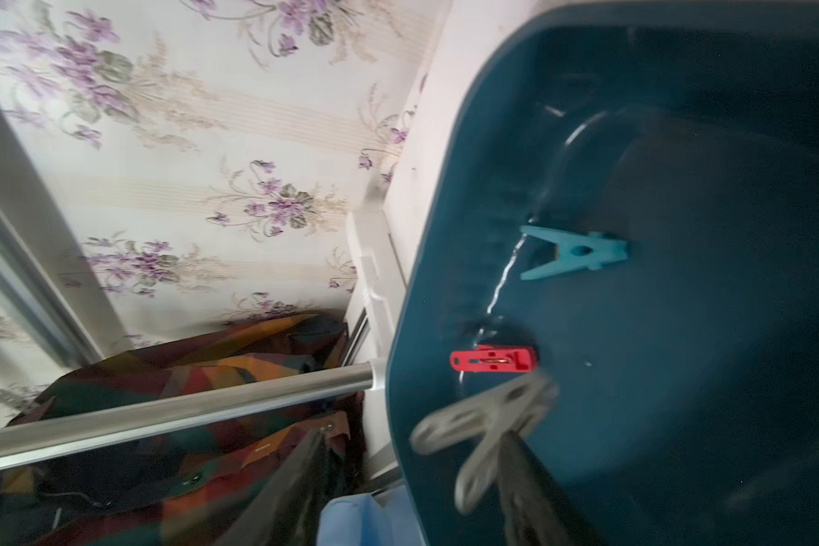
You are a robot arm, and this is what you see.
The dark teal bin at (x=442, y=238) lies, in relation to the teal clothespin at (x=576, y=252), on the left side of it in the image.
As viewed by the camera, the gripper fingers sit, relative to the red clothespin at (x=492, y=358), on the left.
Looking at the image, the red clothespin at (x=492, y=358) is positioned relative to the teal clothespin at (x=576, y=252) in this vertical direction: down.
